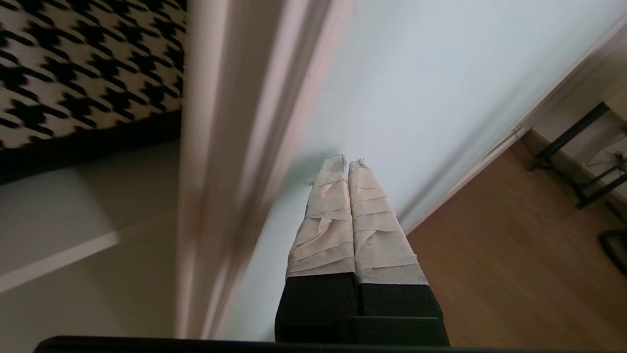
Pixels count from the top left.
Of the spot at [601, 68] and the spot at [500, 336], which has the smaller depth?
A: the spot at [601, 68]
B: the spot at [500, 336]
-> B
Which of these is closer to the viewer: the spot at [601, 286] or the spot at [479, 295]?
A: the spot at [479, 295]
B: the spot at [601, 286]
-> A
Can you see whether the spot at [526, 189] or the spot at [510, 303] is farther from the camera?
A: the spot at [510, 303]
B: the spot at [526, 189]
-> B
